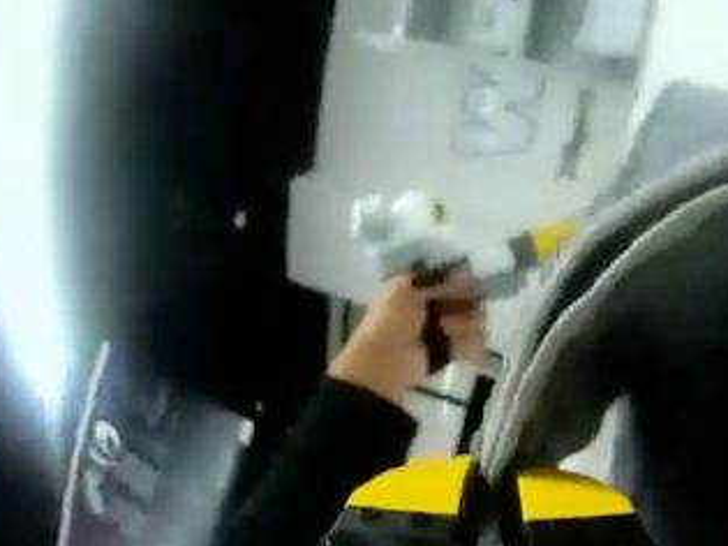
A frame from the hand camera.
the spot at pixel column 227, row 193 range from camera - 281.0 centimeters.
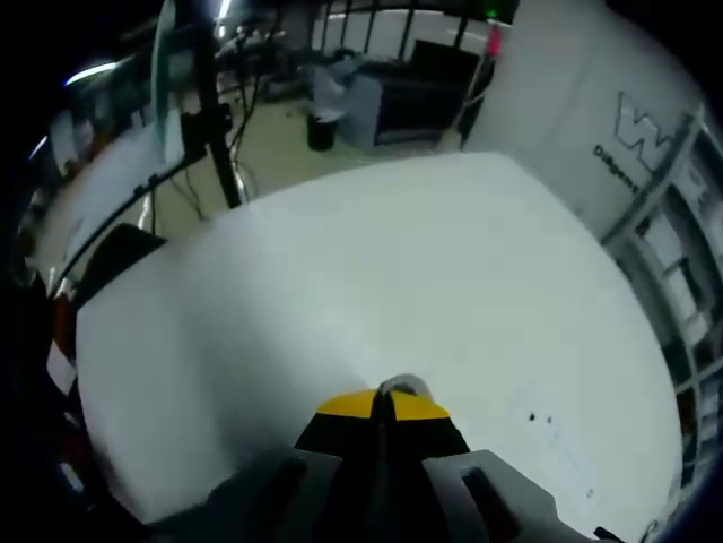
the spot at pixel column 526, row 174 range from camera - 57.8 centimeters.
